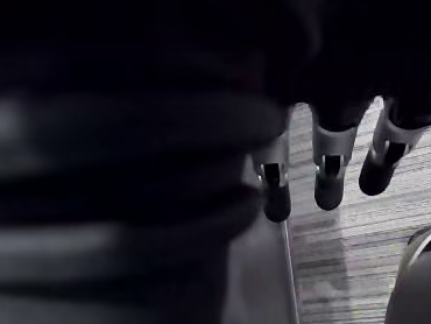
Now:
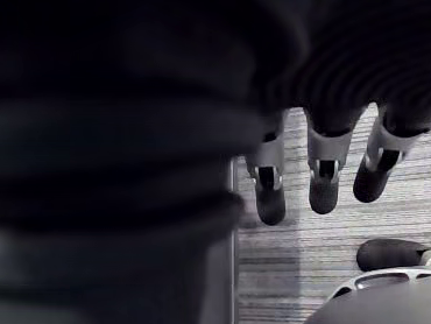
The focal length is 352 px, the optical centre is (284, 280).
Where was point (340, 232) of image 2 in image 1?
[386, 226]
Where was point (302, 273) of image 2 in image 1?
[349, 273]
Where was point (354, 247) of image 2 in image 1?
[403, 240]
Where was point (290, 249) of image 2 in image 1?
[333, 250]
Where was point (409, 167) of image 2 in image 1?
out of view
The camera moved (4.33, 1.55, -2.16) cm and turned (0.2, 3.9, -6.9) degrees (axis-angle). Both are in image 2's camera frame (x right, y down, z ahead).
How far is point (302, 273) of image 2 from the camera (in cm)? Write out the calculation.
Match in image 1: (349, 273)
Lens distortion: small
Corrected for the turn = (349, 273) rotated by (-0.2, -3.9, 6.9) degrees = (325, 281)
Parallax in x = 325 - 302 = 23 px
Pixels from centre = 325 - 284 = 41 px
Depth = (focal length · move right - pixels from centre · move ahead) / parallax = (352 · 4.33 - 41 · (-2.16)) / 23 = (1524.16 - (-88.56)) / 23 = 1612.72 / 23 = 70.1 cm
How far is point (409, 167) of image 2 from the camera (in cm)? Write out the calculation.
Match in image 1: out of view, so can't triangulate
Estimated depth ≈ 63.3 cm
